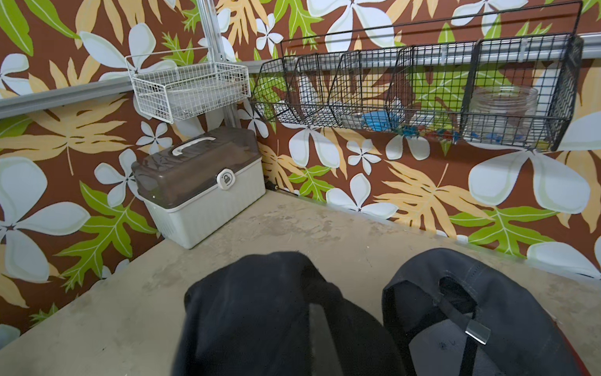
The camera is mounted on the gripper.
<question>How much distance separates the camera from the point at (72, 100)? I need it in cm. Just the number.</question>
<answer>55.9</answer>
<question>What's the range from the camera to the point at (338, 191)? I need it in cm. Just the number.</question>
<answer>80.9</answer>
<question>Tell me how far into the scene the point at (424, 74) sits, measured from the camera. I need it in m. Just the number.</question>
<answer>0.525</answer>
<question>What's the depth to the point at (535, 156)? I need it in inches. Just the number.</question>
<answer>19.1</answer>
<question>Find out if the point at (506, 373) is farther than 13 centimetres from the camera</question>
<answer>yes</answer>
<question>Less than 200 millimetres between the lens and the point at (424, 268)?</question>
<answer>no</answer>
